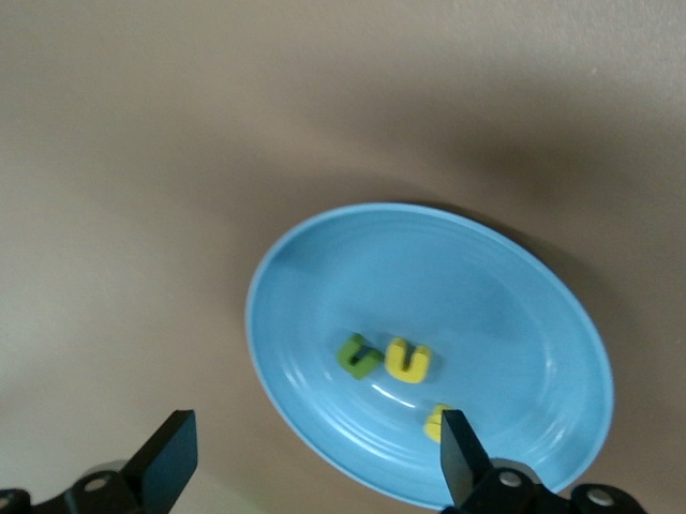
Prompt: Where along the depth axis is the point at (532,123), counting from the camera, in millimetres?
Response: It's 170 mm away.

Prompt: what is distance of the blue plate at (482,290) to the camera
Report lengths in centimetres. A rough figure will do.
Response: Maybe 20 cm.

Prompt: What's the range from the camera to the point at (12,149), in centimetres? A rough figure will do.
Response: I'd say 31 cm.

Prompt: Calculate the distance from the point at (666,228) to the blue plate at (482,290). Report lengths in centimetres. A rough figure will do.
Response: Estimated: 8 cm.

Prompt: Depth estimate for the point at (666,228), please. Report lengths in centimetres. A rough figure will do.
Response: The camera is 17 cm from the point at (666,228).

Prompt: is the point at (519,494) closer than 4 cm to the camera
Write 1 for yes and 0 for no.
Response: 0

